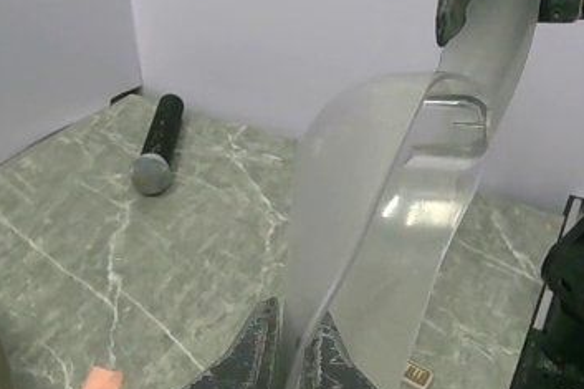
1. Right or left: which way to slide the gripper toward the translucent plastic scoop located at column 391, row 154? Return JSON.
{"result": "right"}
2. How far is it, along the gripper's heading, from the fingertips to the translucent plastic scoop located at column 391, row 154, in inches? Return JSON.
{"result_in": 1.1}
